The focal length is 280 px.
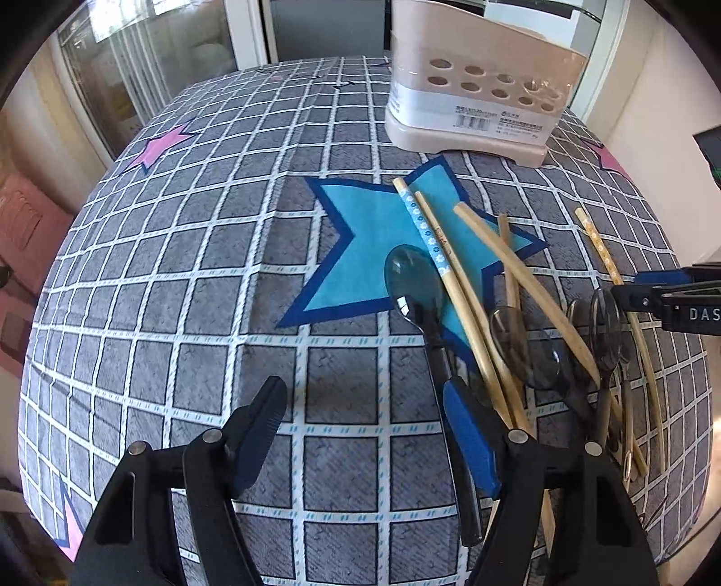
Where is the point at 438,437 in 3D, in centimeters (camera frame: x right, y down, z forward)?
(3.5, 6.0, 11.6)

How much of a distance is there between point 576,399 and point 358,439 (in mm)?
120

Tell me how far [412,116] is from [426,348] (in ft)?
0.57

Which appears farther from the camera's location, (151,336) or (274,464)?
(151,336)

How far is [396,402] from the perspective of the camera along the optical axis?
0.405 feet

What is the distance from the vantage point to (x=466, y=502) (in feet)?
0.33

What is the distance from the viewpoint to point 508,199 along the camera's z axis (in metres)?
0.18

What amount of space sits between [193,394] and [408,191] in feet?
0.59

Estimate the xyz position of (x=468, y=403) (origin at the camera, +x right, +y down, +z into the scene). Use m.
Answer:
(0.037, 0.034, 0.090)

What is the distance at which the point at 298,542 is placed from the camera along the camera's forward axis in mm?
93

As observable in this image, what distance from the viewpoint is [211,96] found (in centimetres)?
29.7

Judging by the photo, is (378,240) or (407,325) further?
(378,240)

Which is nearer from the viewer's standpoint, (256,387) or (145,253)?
(256,387)

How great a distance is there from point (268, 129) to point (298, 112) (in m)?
0.04

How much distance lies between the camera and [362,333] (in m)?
0.14

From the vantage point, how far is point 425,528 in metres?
0.10

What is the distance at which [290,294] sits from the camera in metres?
0.15

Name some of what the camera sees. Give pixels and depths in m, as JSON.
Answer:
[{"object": "beige utensil holder", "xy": [481, 90], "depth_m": 0.143}, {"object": "grey checked cloth", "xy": [181, 316], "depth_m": 0.141}, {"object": "blue star", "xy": [361, 242], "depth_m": 0.160}]
